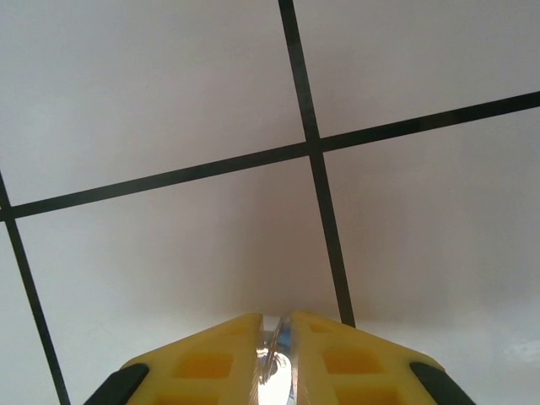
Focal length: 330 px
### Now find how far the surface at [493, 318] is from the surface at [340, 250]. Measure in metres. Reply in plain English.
A straight line from the surface at [340, 250] to the surface at [493, 318] would be 0.05 meters long.

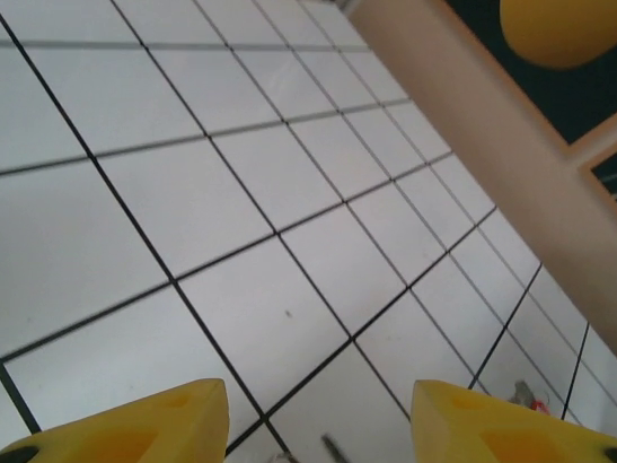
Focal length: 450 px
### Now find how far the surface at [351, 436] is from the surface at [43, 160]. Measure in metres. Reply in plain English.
A straight line from the surface at [43, 160] to the surface at [351, 436] would be 0.26 meters long.

